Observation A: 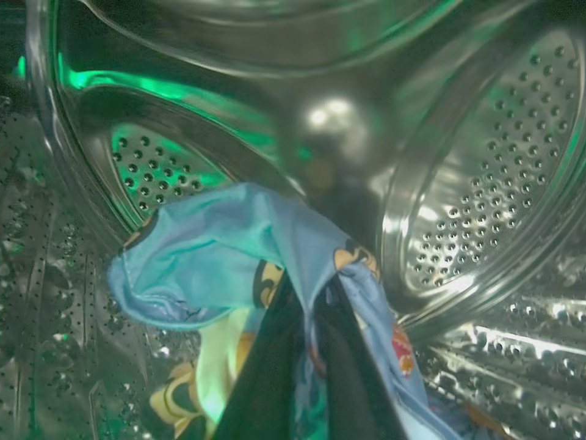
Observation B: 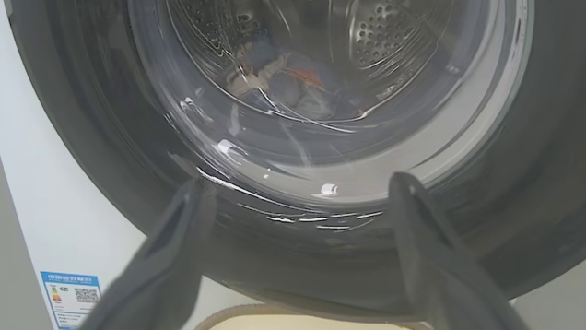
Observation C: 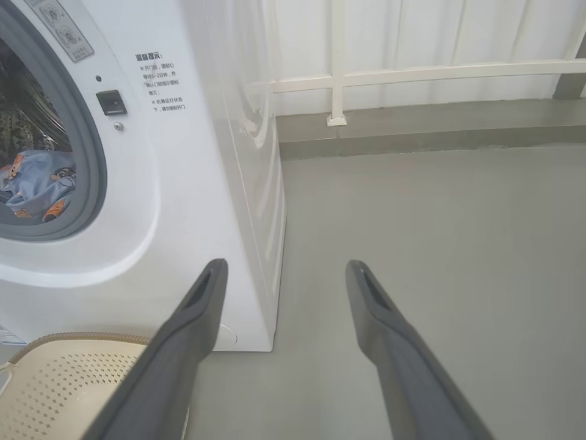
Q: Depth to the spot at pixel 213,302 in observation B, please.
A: approximately 0.557 meters
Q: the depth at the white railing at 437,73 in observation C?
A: approximately 1.100 meters
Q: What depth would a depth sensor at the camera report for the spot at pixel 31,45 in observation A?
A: approximately 0.236 meters
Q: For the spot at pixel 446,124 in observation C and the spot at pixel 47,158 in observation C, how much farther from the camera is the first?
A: approximately 0.725 meters
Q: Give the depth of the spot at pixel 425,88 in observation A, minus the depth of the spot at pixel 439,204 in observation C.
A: -0.641 meters
